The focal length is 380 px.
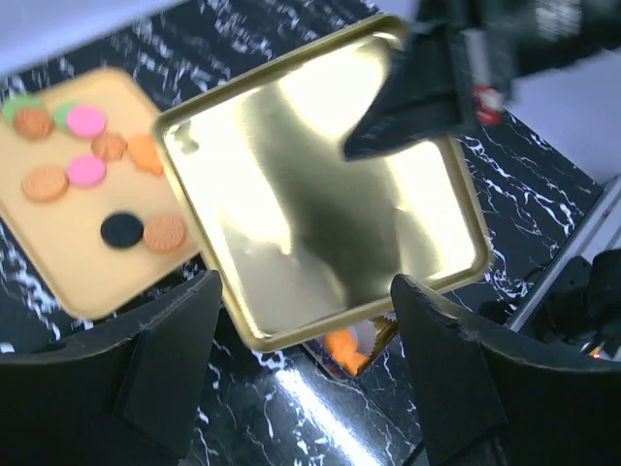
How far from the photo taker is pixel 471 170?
0.58 m

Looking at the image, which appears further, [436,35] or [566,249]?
[566,249]

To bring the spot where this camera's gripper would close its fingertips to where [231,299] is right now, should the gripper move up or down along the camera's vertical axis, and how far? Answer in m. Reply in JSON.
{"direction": "down", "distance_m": 0.024}

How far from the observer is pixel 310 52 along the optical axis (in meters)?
0.23

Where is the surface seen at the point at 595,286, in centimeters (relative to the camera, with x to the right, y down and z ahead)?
(30.5, 5.4, 40.2)

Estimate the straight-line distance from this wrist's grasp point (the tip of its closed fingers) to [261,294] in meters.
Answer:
0.12

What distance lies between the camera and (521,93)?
0.65 meters

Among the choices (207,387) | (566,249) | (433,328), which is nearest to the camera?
(433,328)

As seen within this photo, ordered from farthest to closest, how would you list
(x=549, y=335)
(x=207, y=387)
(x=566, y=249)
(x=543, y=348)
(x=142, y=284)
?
(x=566, y=249) → (x=549, y=335) → (x=142, y=284) → (x=207, y=387) → (x=543, y=348)

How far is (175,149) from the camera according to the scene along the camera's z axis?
252 millimetres

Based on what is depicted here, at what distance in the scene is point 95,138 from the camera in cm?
48.6

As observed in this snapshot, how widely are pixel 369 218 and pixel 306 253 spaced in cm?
4.8

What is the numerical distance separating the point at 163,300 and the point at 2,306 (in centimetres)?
40.8

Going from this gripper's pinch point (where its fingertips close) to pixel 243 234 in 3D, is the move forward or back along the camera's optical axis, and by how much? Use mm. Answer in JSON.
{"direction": "forward", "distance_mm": 109}

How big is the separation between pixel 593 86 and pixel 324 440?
0.64m

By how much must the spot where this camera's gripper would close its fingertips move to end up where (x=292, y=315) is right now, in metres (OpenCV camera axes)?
(-0.011, 0.034, 0.109)

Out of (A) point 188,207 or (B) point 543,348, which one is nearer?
(B) point 543,348

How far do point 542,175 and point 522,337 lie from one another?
613 millimetres

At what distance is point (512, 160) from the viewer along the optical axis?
600mm

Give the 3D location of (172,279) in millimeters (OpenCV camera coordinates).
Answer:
(-162, 49, 438)

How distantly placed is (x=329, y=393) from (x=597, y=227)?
0.48 m

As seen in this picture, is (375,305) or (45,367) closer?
(45,367)

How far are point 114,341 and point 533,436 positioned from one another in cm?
8.1

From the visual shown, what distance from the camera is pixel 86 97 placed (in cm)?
51.2

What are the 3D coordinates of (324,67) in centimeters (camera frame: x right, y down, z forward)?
(0.8, -10.7, 23.9)

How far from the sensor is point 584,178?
0.61m

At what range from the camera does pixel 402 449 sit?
40.4cm
